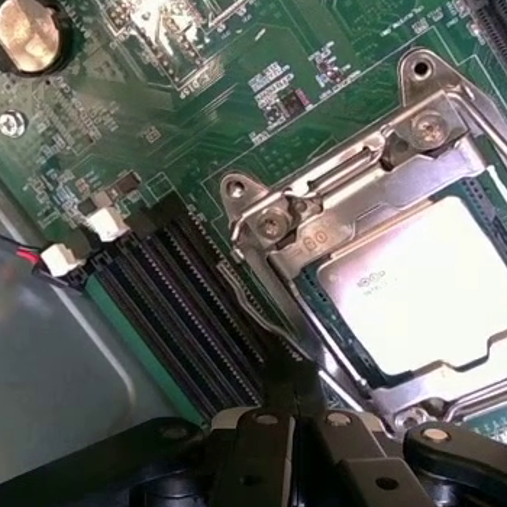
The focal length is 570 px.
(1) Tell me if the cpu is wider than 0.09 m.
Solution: No.
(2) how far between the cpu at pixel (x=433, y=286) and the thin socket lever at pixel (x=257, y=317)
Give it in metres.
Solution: Roughly 0.052 m.
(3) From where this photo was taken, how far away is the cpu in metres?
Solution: Roughly 0.145 m.
